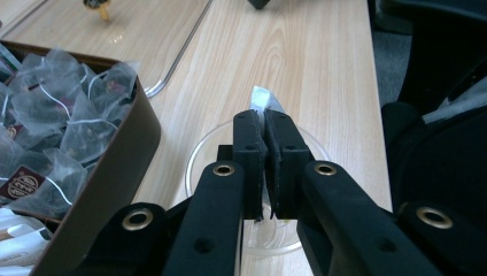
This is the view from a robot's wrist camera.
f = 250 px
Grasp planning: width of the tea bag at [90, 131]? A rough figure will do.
0.03 metres.
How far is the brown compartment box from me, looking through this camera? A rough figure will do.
0.17 metres.
